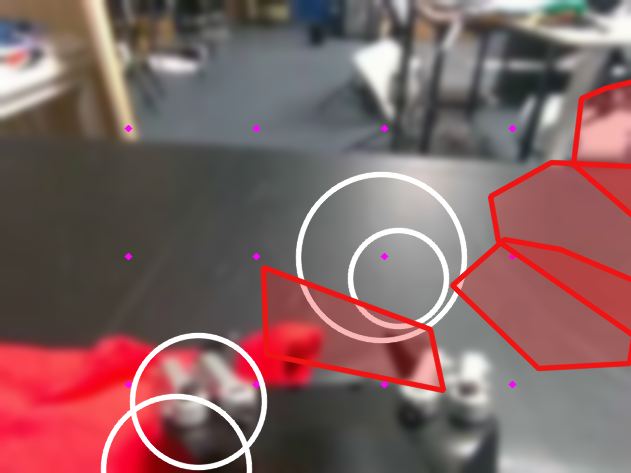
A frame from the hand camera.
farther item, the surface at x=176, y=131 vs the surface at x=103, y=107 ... the surface at x=176, y=131
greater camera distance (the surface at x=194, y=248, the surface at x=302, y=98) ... the surface at x=302, y=98
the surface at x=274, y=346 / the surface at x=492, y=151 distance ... 261 cm
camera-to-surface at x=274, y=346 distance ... 23 cm
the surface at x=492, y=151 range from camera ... 254 cm
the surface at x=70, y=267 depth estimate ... 31 cm
